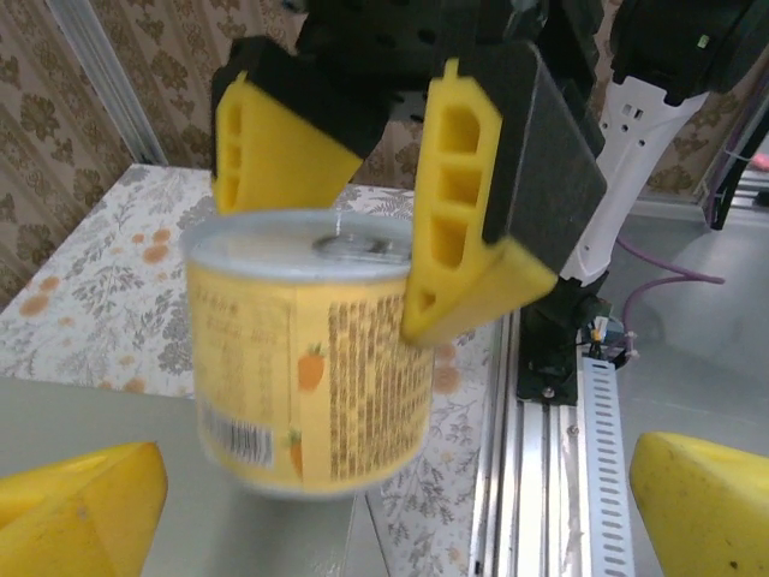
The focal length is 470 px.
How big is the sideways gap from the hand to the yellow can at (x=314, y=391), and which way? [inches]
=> Roughly 0.8 inches to the left.
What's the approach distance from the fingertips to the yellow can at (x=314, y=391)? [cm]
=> The yellow can at (x=314, y=391): 1.8 centimeters.
